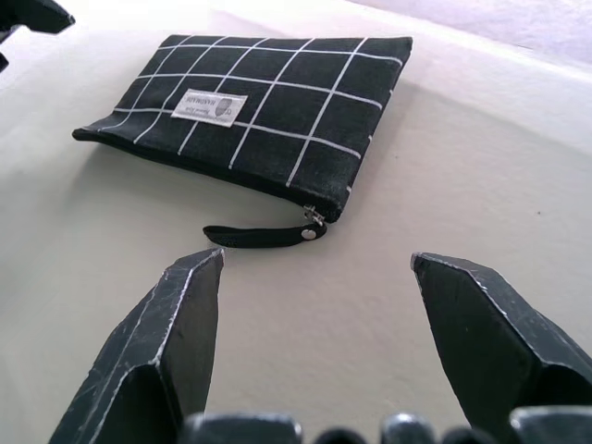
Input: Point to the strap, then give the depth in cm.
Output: (264, 235), 19.4 cm
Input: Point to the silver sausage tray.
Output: no silver sausage tray in this image
